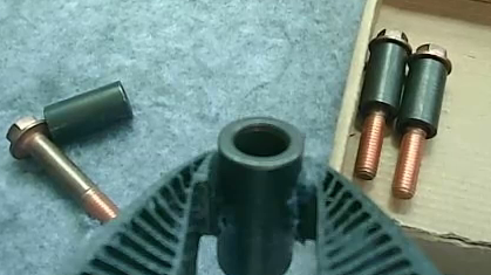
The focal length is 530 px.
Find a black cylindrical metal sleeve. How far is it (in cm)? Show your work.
Position in the image: (245, 220)
Endpoints: (217, 197), (296, 204)
Span in the image = √((296 − 217)² + (204 − 197)²) = 79 px
Physical span ≈ 1.8 cm
Depth = focal length × physical span ÷ span in the image = 530 × 1.8 ÷ 79 = 12.1 cm
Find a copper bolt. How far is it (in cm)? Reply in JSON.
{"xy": [27, 135], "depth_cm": 22.3}
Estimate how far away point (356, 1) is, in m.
0.29
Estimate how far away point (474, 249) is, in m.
0.17
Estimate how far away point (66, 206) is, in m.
0.22
